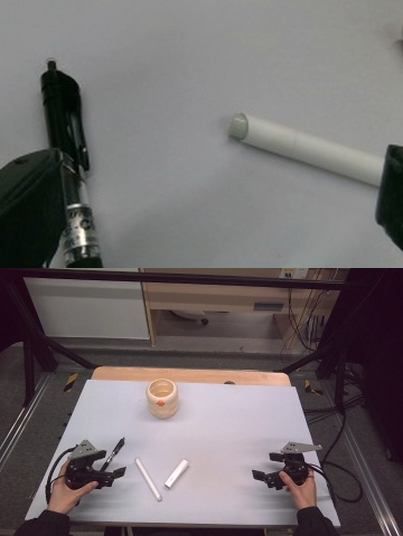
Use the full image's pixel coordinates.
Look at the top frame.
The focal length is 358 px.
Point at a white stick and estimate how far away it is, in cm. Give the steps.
Position in the image: (308, 147)
Edges: (302, 161), (311, 135)
Apparent size = sqrt((311 - 302)**2 + (161 - 135)**2) = 28 px
Real size ~ 1.3 cm
Distance from the camera = focal length * real size / apparent size = 358 * 1.3 / 28 = 16.6 cm
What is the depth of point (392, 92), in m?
0.196
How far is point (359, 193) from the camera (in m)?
0.158
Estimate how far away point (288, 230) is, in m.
0.144
